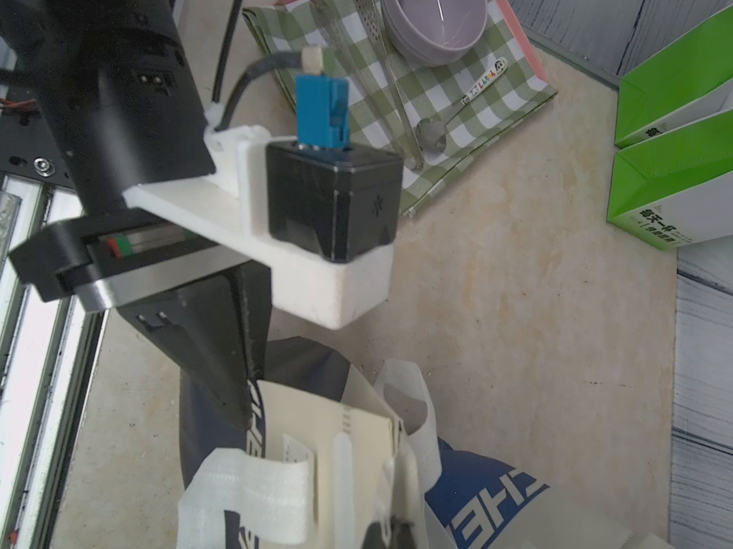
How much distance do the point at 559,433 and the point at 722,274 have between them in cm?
31.9

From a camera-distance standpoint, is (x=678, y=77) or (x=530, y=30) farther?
(x=530, y=30)

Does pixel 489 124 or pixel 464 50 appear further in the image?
pixel 489 124

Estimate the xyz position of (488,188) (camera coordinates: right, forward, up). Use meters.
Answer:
(0.146, 0.462, 0.093)

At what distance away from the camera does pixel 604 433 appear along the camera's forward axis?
0.464m

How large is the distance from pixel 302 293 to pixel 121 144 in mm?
94

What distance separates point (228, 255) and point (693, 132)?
1.693ft

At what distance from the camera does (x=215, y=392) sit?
18.0cm

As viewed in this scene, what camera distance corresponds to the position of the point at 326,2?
409 millimetres

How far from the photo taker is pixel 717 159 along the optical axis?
39.6 cm

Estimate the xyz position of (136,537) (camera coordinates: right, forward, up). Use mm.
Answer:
(-186, 312, -200)

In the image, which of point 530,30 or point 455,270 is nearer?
point 455,270

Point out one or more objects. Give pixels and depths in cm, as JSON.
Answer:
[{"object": "spoon", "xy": [430, 134], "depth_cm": 43.1}]

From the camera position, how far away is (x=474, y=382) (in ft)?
1.374

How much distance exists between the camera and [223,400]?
180mm

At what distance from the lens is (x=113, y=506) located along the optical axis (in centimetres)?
31.1

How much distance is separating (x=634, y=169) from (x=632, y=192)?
0.097 feet

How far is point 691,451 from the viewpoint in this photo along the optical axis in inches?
19.05
